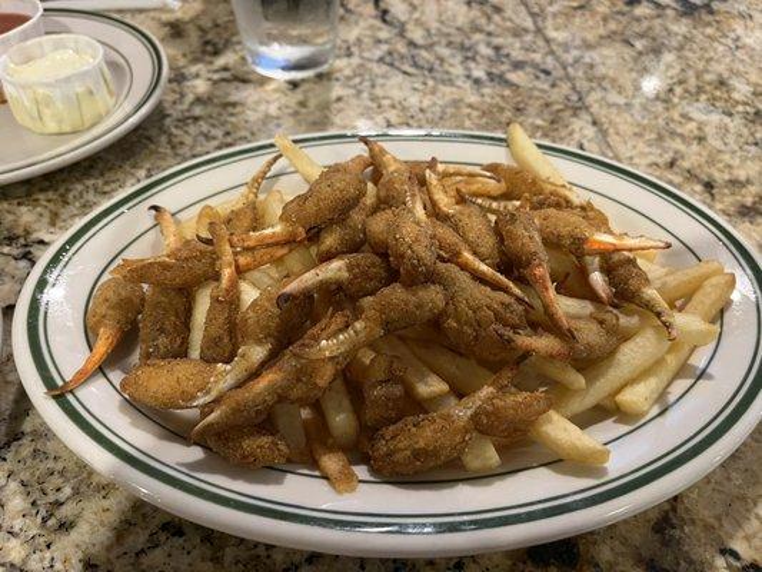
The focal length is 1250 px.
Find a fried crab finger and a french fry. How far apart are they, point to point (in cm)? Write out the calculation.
Fried crab finger: pixel (382, 318), depth ≈ 44.5 cm
French fry: pixel (678, 349), depth ≈ 47.3 cm
Difference across the image ≈ 11.3 cm
Depth difference = 47.3 - 44.5 = 2.8 cm
Straight-line distance = √(difference across the image² + depth difference²) = √(11.3² + 2.8²) = 11.6 cm
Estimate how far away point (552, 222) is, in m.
0.485
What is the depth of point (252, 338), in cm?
45.3
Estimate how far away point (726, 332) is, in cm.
48.8
